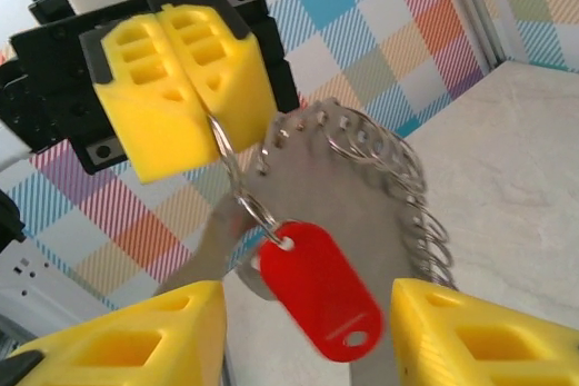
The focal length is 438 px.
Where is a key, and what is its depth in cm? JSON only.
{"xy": [322, 292], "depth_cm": 12.3}
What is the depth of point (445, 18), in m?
0.859
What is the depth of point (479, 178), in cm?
64.3
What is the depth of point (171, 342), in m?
0.067
